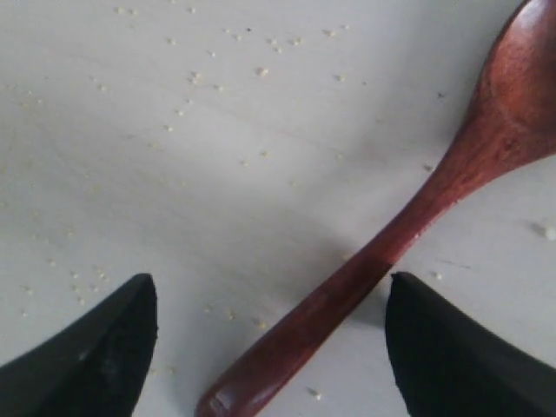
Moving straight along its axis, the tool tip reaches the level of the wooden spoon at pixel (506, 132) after 0.013 m.
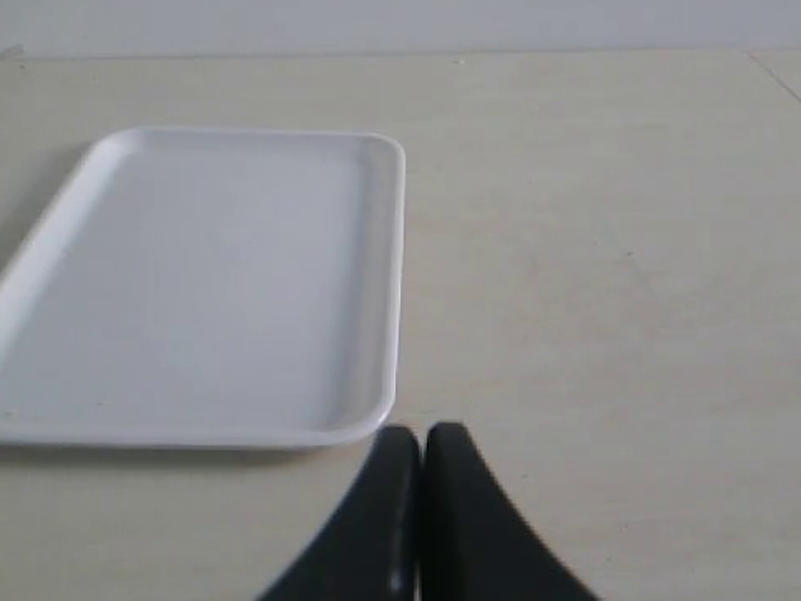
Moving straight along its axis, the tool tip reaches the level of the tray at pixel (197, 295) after 0.278 m.
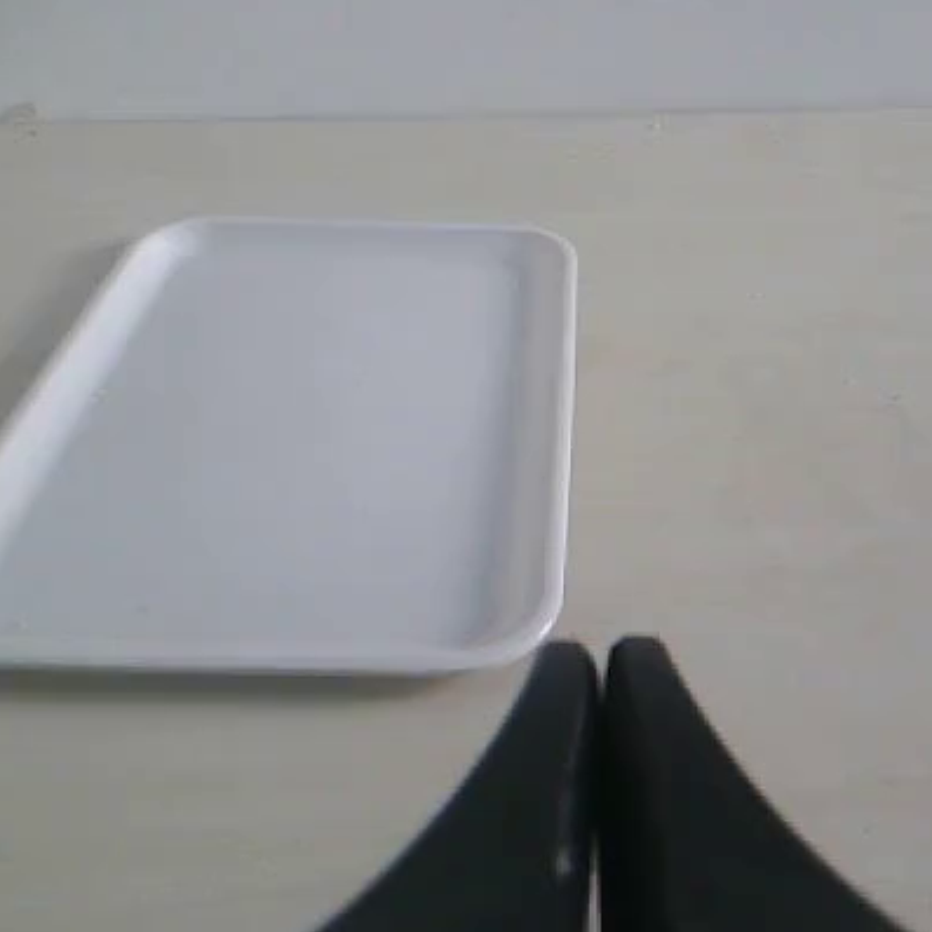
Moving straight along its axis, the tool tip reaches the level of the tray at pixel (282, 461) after 0.276 m.
